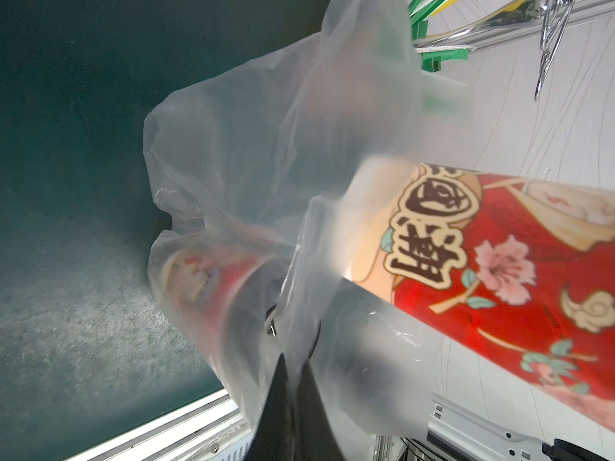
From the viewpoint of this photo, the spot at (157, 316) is 28 cm away.
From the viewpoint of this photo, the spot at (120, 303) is 25 cm away.
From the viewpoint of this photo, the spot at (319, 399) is 7 cm away.
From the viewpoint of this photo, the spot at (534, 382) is 8 cm away.
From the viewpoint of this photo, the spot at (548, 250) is 8 cm away.
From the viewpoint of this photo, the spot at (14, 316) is 19 cm away.
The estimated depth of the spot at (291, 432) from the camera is 7 cm.
